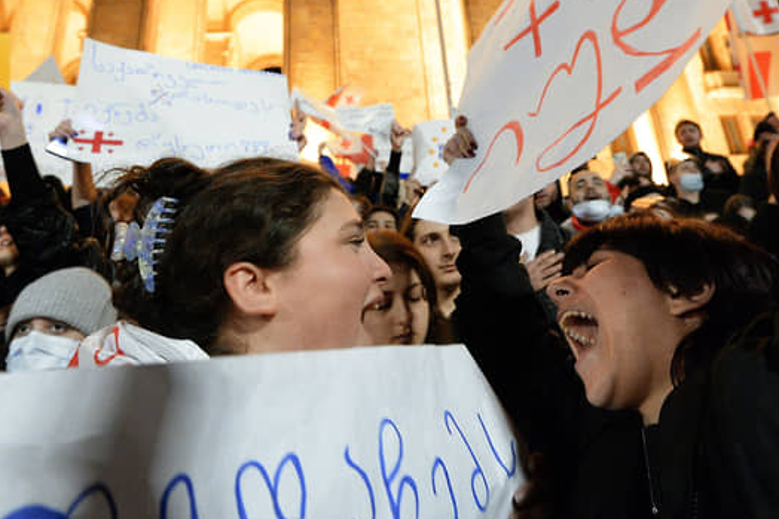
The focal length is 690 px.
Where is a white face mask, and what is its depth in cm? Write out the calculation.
Position in the image: (40, 353)
Edge pixels: (5, 359), (78, 347)
Span in the image = √((78 − 5)² + (359 − 347)²) = 74 px
Actual span ≈ 13.0 cm
Depth = focal length × actual span ÷ span in the image = 690 × 13.0 ÷ 74 = 121.2 cm
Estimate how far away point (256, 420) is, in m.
0.682
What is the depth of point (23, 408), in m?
0.601
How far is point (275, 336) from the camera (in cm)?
98.1
